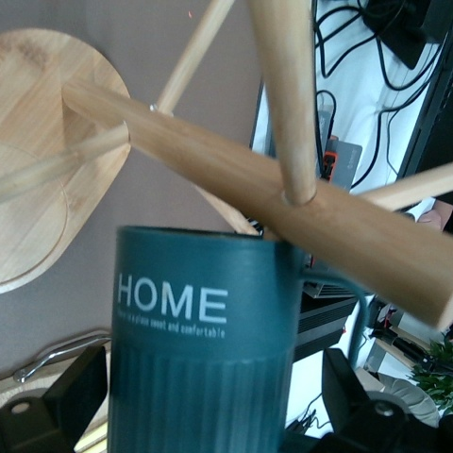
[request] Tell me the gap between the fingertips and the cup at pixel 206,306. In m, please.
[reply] 0.058
